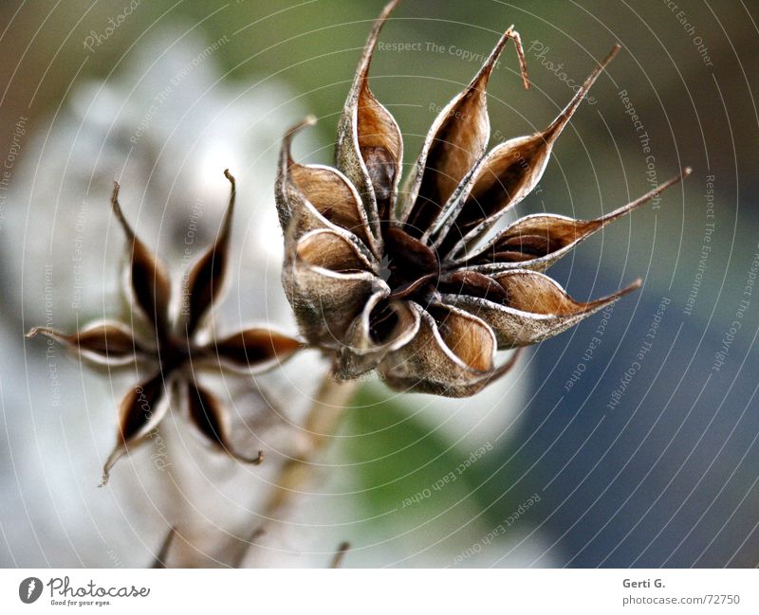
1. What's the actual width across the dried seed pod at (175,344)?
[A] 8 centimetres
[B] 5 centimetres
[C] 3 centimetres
[C]
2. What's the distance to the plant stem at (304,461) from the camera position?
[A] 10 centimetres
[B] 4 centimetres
[A]
